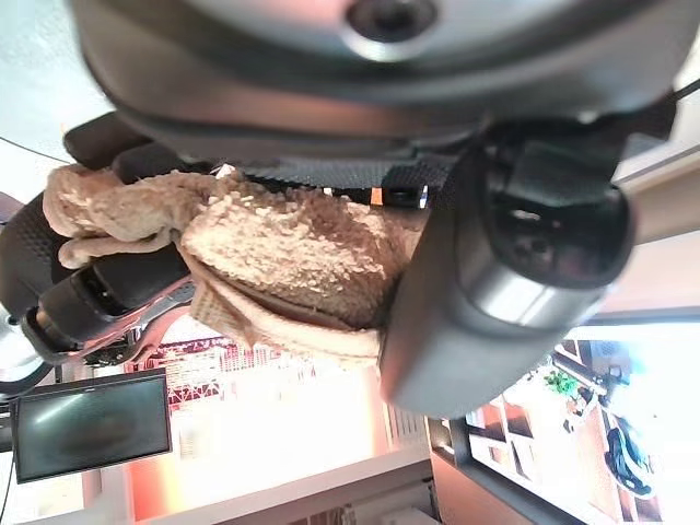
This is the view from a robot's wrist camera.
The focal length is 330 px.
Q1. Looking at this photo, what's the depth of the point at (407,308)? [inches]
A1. 3.2 in

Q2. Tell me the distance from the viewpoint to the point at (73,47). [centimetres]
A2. 33.2 cm

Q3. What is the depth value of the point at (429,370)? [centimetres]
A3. 7.9 cm

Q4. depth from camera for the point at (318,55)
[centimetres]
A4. 4.3 cm

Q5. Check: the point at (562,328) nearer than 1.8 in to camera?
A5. no

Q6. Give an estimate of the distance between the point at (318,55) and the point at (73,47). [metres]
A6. 0.457 m

